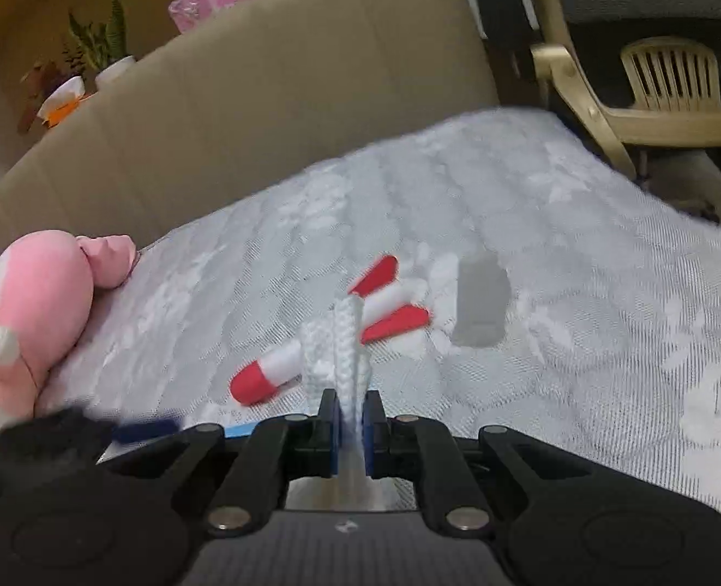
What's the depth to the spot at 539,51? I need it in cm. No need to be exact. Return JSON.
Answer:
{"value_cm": 50}
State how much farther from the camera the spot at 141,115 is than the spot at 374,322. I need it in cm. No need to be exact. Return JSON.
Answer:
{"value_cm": 30}
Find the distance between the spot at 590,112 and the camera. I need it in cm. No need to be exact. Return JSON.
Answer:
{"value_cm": 51}
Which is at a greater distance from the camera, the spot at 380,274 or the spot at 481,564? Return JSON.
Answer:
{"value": "spot at 380,274"}
